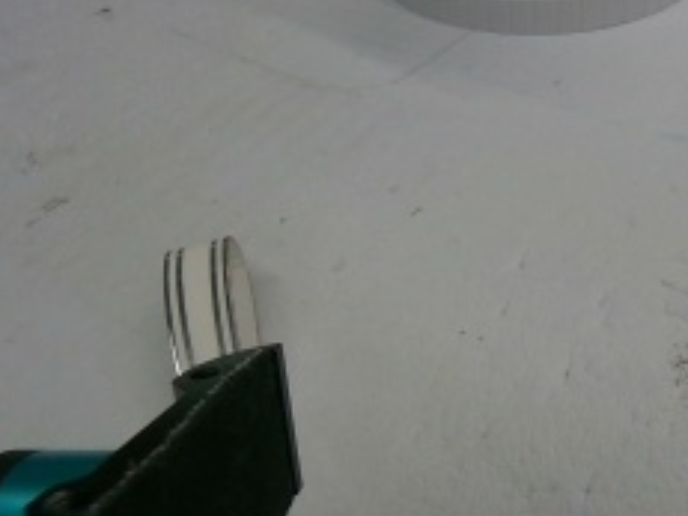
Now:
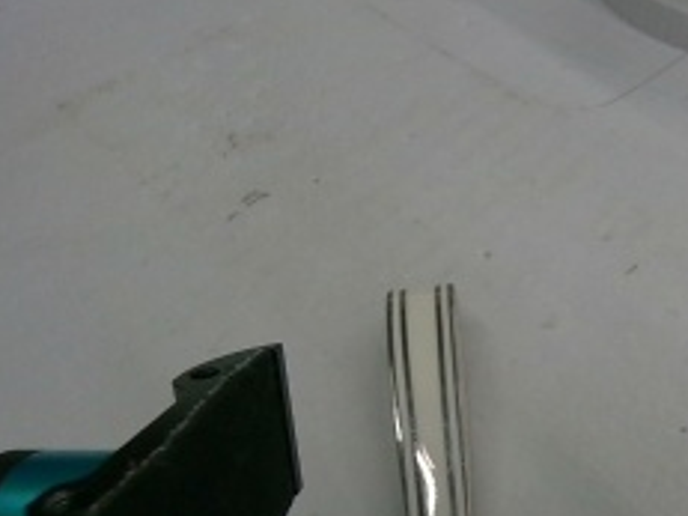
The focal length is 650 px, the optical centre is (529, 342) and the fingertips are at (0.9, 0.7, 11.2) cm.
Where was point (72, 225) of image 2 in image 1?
out of view
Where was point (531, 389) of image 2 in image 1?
[321, 323]
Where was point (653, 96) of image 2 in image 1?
[439, 70]
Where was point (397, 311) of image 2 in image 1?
[174, 267]
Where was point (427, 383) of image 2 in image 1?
[202, 320]
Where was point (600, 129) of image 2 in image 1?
[389, 102]
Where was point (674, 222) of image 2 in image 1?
[456, 167]
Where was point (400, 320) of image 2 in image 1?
[176, 274]
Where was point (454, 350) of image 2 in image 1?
[228, 291]
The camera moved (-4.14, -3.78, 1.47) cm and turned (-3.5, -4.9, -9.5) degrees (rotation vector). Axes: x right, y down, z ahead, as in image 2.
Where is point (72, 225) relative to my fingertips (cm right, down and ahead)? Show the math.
Same point in image 1: out of view, so can't triangulate
Depth by eye ~ 20.8 cm
Right of the camera ~ -14.8 cm
Down from the camera ~ -3.8 cm
From the fingertips = (right, down, depth) - fingertips = (-14.8, -3.8, 20.8) - (0.9, 0.7, 11.2) = (-15.7, -4.5, 9.6) cm
Between the fingers? no
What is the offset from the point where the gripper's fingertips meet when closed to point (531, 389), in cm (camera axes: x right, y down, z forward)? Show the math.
Same point in image 1: (321, 323)
Lens distortion: small
Without the rotation = (321, 323) rotated by (3.5, 4.9, 9.5) degrees = (389, 255)
Disparity in x = 389 - 531 = -142 px
Pixels from centre = 389 - 529 = -140 px
Depth = (focal length * move right - pixels from centre * move ahead) / disparity = (650 * (-4.14) - (-140) * 1.47) / (-142) = (-2691 - (-205.8)) / (-142) = -2485.2 / (-142) = 17.5 cm
Right of the camera = (x - centre x) * depth / focal length = (531 - 529) * 17.5 / 650 = 0.1 cm
Down from the camera = (y - centre y) * depth / focal length = (389 - 342) * 17.5 / 650 = 1.3 cm
From the fingertips = (right, down, depth) - fingertips = (0.1, 1.3, 17.5) - (0.9, 0.7, 11.2) = (-0.8, 0.6, 6.3) cm
Between the fingers? no
